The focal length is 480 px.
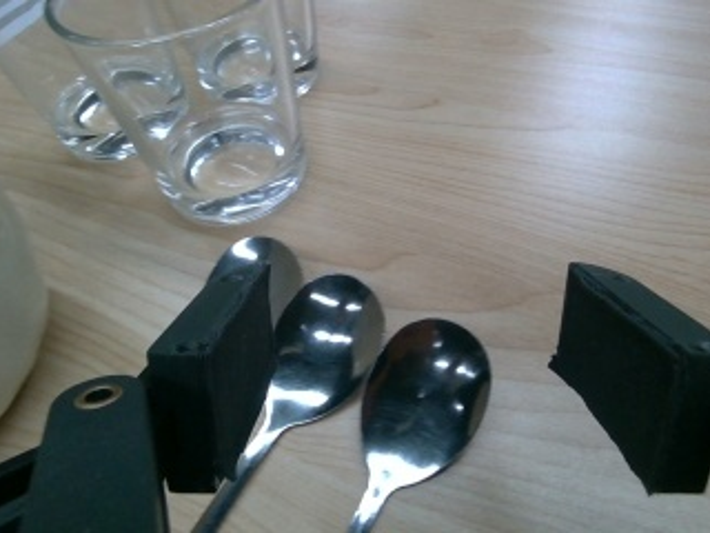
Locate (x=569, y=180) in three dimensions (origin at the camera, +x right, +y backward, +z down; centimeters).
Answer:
(9.3, -20.4, -3.7)

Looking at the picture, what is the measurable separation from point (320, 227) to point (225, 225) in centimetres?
4.0

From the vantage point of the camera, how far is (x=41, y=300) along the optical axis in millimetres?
164

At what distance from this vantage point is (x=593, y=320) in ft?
0.28

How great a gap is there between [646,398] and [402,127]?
18.4 centimetres

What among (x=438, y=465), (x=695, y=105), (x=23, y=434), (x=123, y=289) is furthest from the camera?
(x=695, y=105)

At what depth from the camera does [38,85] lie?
0.22 metres

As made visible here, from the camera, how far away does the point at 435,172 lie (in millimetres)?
214

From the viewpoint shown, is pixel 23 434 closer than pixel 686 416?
No

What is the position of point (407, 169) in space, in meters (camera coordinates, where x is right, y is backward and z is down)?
(0.024, -0.216, -0.043)

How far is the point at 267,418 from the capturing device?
15.5 centimetres

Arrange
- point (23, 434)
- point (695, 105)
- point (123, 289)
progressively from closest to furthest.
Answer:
1. point (23, 434)
2. point (123, 289)
3. point (695, 105)

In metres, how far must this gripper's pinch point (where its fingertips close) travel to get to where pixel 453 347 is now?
0.04

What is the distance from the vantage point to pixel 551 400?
0.15 metres

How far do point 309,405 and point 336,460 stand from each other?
0.02 m

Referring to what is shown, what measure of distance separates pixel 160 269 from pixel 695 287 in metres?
0.20

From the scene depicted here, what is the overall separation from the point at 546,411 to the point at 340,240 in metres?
0.10

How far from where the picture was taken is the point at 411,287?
0.18m

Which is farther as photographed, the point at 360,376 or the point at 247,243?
the point at 247,243

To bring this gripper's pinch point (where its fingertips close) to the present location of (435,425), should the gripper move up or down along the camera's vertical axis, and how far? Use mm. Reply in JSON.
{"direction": "down", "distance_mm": 37}

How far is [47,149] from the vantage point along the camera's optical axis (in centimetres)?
24.7

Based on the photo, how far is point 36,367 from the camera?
176 mm

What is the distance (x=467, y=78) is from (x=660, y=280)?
0.14m

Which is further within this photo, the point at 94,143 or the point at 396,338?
the point at 94,143

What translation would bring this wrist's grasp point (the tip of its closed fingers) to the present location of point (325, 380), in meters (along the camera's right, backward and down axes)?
(-0.023, -0.039, 0.027)

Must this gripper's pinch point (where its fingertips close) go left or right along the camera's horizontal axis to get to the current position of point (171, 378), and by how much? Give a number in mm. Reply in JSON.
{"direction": "left", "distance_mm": 40}

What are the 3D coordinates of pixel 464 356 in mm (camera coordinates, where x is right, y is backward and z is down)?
(32, -140, 26)
